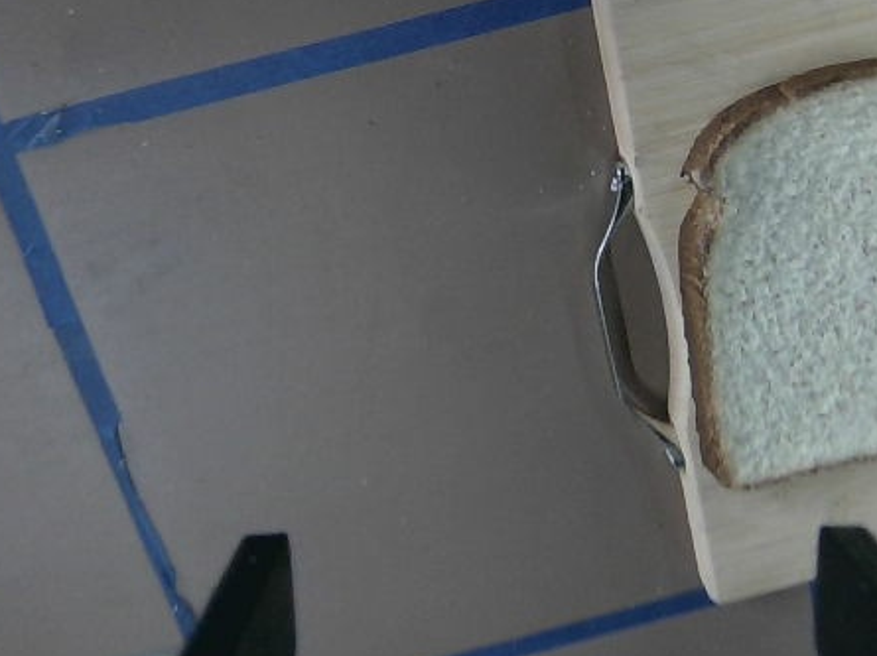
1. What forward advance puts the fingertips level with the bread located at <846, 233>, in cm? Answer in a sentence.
Along the gripper's pointing direction, the bread located at <846, 233> lies ahead of the fingertips by 13.3 centimetres.
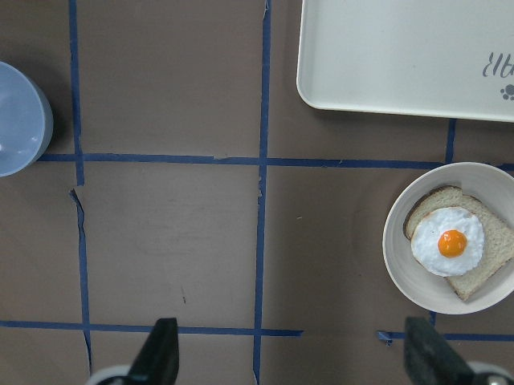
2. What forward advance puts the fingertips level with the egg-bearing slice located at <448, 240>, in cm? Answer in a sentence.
Along the gripper's pointing direction, the egg-bearing slice located at <448, 240> lies ahead of the fingertips by 30.5 centimetres.
